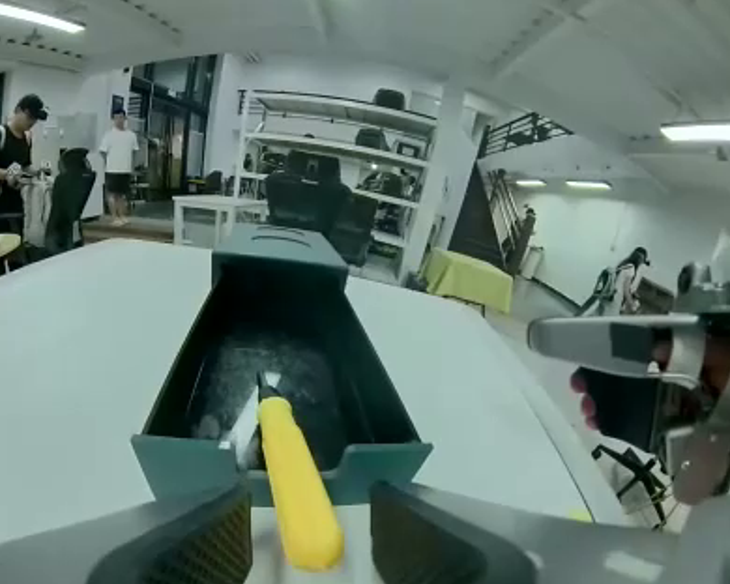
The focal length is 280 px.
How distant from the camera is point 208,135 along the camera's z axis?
5544 mm

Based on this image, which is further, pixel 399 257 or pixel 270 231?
pixel 399 257

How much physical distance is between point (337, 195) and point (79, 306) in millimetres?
1587

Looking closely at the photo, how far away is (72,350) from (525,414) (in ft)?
1.456

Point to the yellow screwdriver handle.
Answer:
(300,481)

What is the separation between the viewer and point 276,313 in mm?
306

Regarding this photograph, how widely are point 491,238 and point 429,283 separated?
12.513 feet

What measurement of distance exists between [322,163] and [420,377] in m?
1.583

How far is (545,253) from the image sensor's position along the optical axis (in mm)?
5816

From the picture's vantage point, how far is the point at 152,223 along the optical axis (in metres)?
3.571

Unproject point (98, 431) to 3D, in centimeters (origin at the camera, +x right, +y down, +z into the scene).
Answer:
(-16.9, 8.3, 11.6)

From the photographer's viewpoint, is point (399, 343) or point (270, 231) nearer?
point (399, 343)

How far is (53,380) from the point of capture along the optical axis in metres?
0.131

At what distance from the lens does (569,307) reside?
16.099 ft

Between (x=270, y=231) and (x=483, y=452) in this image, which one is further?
(x=270, y=231)

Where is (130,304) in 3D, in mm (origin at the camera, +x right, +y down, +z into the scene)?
(-278, 3, 268)

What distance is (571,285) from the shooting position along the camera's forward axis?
16.643ft

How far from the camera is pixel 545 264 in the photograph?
5773mm

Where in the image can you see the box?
(384, 461)
